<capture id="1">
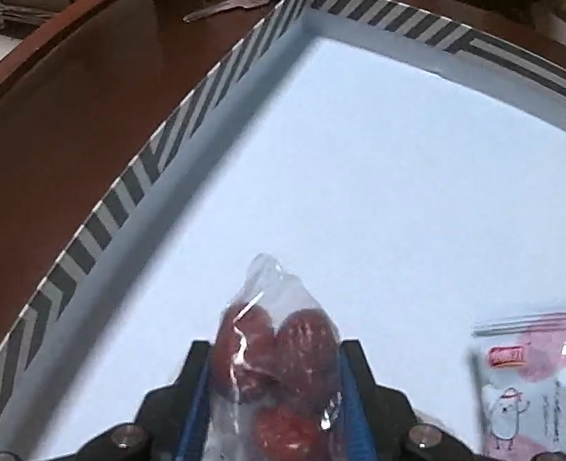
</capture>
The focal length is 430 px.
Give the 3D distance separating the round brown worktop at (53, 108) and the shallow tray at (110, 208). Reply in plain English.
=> I'd say 12.9 centimetres.
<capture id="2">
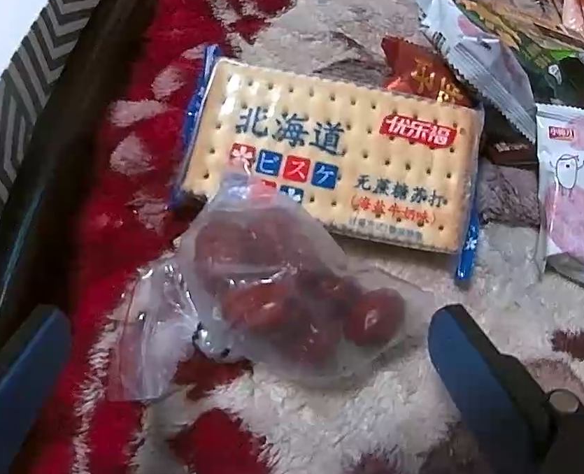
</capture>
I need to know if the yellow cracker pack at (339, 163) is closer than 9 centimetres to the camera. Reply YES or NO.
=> NO.
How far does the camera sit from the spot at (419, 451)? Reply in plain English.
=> The camera is 13.5 centimetres from the spot at (419, 451).
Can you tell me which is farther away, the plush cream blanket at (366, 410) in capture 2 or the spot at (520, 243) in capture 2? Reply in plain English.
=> The farther one is the spot at (520, 243) in capture 2.
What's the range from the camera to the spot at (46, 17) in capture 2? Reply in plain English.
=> Somewhere near 14.5 centimetres.
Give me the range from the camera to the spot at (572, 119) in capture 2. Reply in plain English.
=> Around 16.4 centimetres.
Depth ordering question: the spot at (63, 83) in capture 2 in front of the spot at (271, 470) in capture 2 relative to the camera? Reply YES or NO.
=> NO.
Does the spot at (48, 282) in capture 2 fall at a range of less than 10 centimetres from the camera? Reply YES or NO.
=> NO.
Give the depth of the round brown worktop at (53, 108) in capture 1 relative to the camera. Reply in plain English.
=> It's 22.4 centimetres away.
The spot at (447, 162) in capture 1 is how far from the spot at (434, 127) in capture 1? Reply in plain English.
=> 2.3 centimetres
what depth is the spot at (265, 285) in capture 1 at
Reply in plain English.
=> About 11.8 centimetres.
